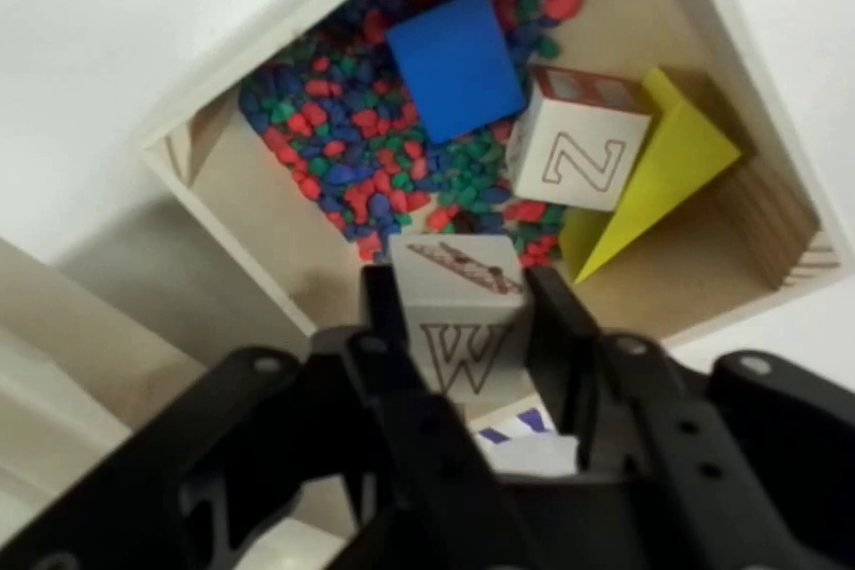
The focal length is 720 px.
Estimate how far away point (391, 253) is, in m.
0.177
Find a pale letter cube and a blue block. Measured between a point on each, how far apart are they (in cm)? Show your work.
Pale letter cube: pixel (465, 355), depth ≈ 16.6 cm
Blue block: pixel (458, 67), depth ≈ 20.0 cm
Gap across the image ≈ 7.4 cm
Depth gap = 20.0 − 16.6 = 3.4 cm
Distance = √(gap across the image² + depth gap²) = √(7.4² + 3.4²) = 8.1 cm
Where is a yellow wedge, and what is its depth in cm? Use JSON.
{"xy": [653, 182], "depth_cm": 20.4}
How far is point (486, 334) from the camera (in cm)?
16.3
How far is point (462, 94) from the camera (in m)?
0.204
